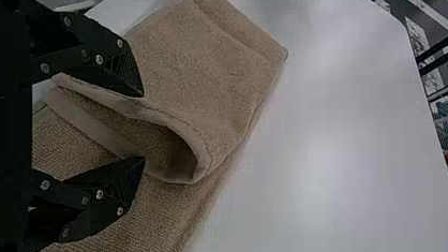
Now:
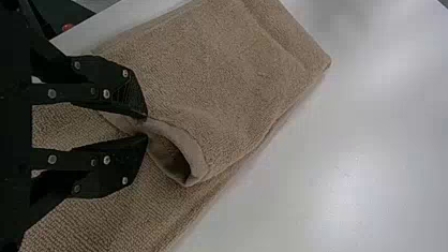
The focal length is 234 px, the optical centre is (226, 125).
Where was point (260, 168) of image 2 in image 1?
[250, 149]
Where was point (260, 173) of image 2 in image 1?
[251, 153]
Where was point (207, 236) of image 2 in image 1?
[219, 217]
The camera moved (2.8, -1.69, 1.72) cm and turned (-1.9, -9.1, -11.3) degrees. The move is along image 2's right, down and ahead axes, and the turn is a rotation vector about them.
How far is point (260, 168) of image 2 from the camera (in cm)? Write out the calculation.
Match in image 1: (250, 149)
Lens distortion: small
Corrected for the turn = (250, 149) rotated by (1.9, 9.1, 11.3) degrees = (284, 150)
Disparity in x = 284 - 260 = 24 px
Pixels from centre = 284 - 226 = 58 px
Depth = (focal length * move right - pixels from centre * move ahead) / disparity = (234 * 2.8 - 58 * 1.72) / 24 = (655.2 - 99.76) / 24 = 555.44 / 24 = 23.1 cm
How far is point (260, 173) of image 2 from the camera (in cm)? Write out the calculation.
Match in image 1: (251, 153)
Lens distortion: small
Corrected for the turn = (251, 153) rotated by (1.9, 9.1, 11.3) degrees = (284, 154)
Disparity in x = 284 - 260 = 24 px
Pixels from centre = 284 - 226 = 58 px
Depth = (focal length * move right - pixels from centre * move ahead) / disparity = (234 * 2.8 - 58 * 1.72) / 24 = (655.2 - 99.76) / 24 = 555.44 / 24 = 23.1 cm
